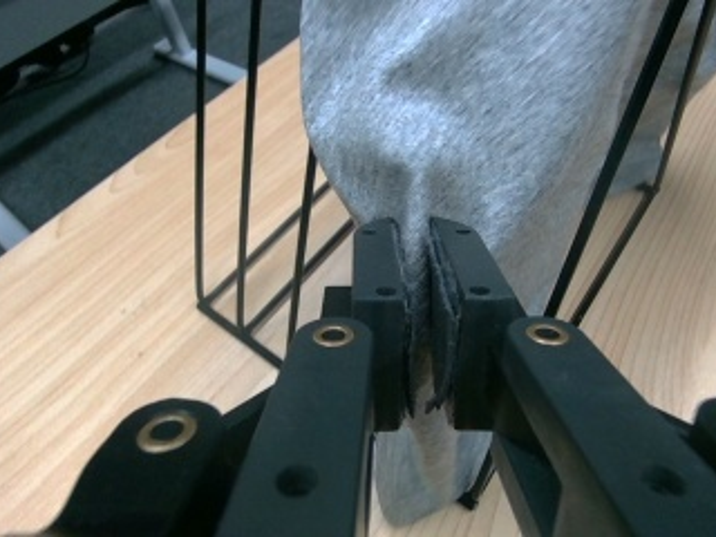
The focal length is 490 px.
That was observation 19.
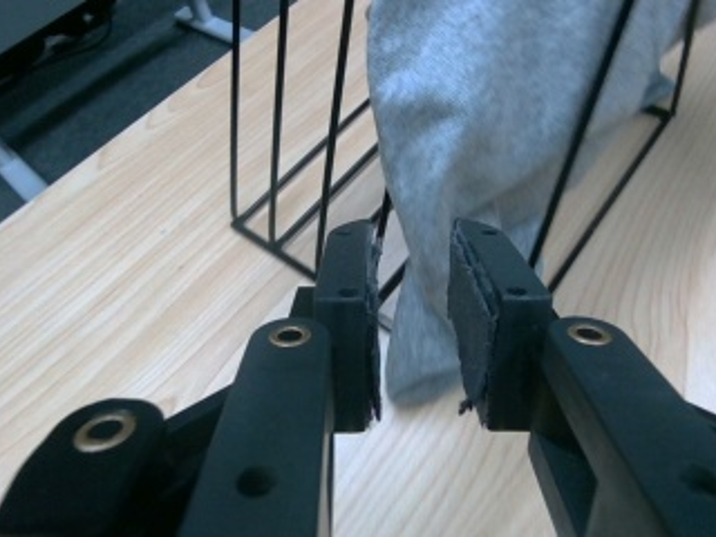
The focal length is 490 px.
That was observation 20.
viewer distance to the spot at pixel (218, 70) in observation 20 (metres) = 0.361
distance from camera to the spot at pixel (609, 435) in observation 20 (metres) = 0.054
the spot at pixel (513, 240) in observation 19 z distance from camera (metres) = 0.131
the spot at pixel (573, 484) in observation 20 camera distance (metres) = 0.069
